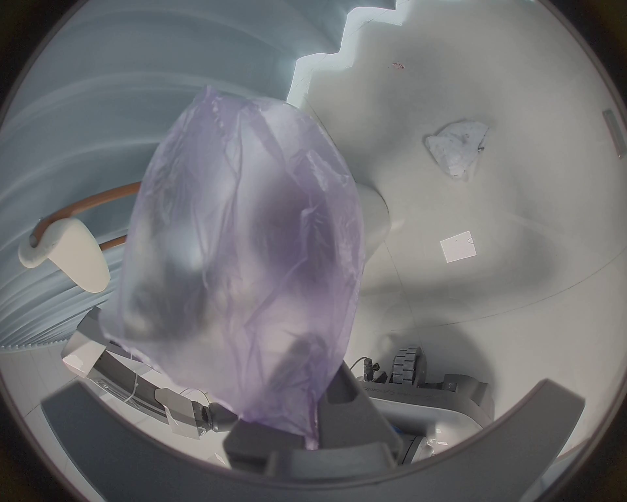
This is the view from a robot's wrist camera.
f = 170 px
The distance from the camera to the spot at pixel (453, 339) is 32.8 centimeters.
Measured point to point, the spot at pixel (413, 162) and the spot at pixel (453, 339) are 44.4 centimeters apart.
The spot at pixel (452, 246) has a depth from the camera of 29.8 centimeters.
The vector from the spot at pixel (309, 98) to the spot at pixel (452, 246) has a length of 54.0 centimeters.
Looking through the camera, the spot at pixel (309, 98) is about 39.1 centimeters away.
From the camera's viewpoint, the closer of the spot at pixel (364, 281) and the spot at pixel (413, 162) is the spot at pixel (413, 162).
